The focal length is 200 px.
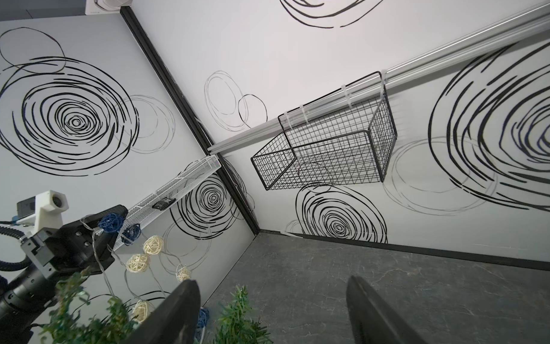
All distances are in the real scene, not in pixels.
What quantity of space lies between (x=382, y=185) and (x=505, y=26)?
1.111 ft

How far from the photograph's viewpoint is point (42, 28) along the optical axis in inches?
21.69

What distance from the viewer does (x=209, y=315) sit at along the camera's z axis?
66.0 centimetres

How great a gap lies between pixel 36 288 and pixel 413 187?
0.701 meters

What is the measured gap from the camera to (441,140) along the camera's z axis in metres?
0.413

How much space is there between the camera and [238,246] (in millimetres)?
924

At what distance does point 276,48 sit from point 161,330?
541 millimetres

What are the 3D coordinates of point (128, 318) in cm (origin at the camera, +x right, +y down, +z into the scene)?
(-10.7, 9.9, 14.5)

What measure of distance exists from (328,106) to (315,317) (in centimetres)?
47.9

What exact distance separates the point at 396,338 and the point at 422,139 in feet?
1.554

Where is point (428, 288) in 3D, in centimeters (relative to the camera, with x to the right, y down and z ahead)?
(33.5, 23.7, 44.2)

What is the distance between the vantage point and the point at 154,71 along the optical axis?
74.8 cm

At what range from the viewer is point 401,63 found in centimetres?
36.5

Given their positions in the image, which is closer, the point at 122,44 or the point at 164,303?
the point at 164,303

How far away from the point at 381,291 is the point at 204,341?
0.511 metres

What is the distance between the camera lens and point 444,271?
1.493ft

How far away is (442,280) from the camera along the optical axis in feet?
1.453

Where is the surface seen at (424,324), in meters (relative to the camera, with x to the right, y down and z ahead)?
(0.292, 0.278, 0.395)

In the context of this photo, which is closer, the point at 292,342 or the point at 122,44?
the point at 292,342

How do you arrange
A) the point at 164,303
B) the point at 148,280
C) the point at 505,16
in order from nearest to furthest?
the point at 164,303 < the point at 505,16 < the point at 148,280

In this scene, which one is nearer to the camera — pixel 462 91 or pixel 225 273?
pixel 462 91

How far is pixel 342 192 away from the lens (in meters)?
0.623

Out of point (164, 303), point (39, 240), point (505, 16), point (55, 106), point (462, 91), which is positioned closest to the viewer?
point (164, 303)
